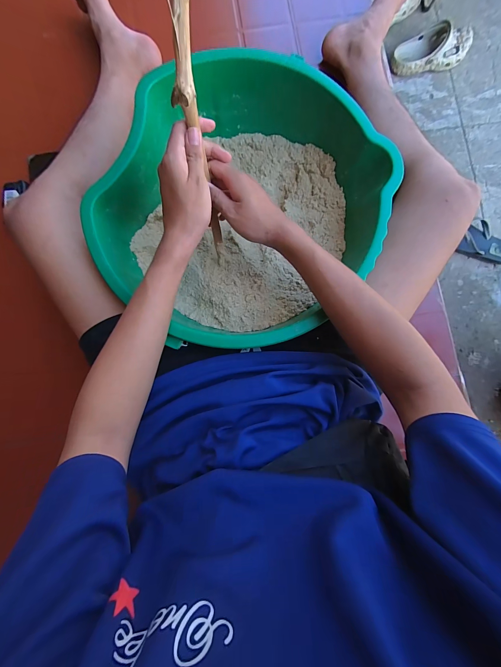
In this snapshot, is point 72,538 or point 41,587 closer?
point 41,587

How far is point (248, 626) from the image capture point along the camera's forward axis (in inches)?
7.44

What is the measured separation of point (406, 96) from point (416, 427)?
47.86 inches

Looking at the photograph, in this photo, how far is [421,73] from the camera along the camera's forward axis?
3.158 ft

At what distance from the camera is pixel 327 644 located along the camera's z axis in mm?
174

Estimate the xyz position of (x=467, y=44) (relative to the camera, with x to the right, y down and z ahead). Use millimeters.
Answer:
(737, -984, 933)

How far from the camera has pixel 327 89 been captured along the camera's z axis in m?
0.419

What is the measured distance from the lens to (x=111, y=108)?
55.3 centimetres

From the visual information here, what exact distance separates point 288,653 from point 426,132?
1330 millimetres

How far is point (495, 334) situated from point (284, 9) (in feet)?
3.503

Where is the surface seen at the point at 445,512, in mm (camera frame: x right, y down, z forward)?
(158, 145, 223)

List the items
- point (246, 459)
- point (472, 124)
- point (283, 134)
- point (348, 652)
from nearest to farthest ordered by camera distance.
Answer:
1. point (348, 652)
2. point (246, 459)
3. point (283, 134)
4. point (472, 124)

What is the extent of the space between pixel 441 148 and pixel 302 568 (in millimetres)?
1265

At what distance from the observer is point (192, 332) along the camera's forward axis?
1.304 feet

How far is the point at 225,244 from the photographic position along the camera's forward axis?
0.523m

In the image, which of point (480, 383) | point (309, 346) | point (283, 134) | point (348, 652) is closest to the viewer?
point (348, 652)

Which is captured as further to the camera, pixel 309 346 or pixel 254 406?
pixel 309 346

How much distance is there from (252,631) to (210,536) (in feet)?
0.312

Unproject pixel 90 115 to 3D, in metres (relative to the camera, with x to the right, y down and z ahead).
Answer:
(-0.312, -0.427, 0.536)

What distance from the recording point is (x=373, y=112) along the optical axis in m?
0.542

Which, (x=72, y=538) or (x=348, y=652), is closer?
(x=348, y=652)

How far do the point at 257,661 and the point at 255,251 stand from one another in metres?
0.490

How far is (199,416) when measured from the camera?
0.366 metres
